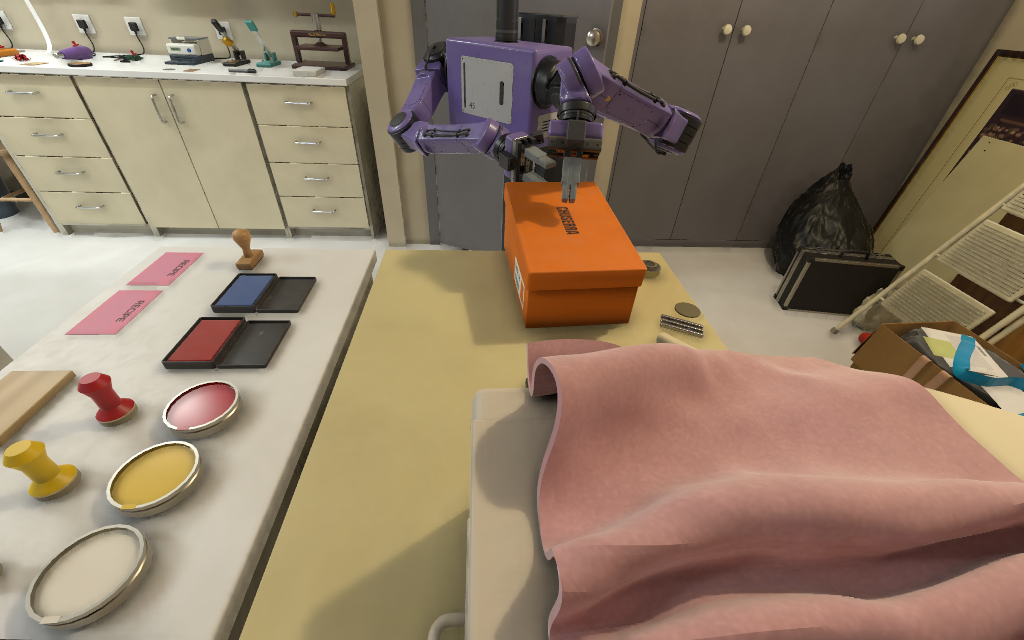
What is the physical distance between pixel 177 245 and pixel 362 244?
1024 millimetres

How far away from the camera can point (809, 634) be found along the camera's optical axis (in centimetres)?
19.2

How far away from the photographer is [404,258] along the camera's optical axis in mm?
910

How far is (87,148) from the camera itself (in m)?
2.136

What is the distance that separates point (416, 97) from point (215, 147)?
5.232 feet

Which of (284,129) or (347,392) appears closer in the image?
(347,392)

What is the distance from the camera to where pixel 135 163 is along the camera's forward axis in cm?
219.2

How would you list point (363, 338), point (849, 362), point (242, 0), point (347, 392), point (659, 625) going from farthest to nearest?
1. point (242, 0)
2. point (849, 362)
3. point (363, 338)
4. point (347, 392)
5. point (659, 625)

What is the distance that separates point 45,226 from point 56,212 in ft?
1.005

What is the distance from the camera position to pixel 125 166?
2198mm

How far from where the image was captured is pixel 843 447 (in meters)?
0.318

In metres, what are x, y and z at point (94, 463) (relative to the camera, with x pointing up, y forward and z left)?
(-0.170, 0.494, 0.494)

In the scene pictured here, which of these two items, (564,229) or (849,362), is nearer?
(564,229)

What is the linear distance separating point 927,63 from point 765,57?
0.852m

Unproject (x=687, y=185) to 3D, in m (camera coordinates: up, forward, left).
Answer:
(0.777, 2.411, -1.013)

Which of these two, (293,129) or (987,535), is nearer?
(987,535)

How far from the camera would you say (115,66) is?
1999 mm

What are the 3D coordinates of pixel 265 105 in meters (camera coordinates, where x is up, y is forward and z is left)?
(1.062, 2.067, 1.220)

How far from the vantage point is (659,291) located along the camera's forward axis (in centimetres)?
85.0

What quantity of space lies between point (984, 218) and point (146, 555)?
8.486 feet

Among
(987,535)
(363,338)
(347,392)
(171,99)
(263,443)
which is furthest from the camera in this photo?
(171,99)

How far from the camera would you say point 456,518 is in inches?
18.15

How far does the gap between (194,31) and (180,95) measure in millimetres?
623
